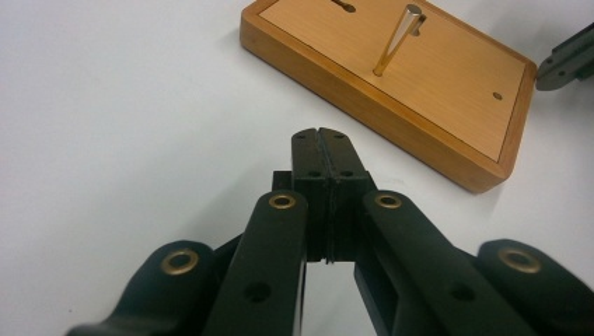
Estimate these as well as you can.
Find the board and give the pixel.
column 398, row 84

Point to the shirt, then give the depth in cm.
I don't see the shirt anywhere in the frame.

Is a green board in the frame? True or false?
False.

Find the distance between the spot at pixel column 534, row 149 and the camera. Use a full sentence.
The spot at pixel column 534, row 149 is at a depth of 20.7 centimeters.

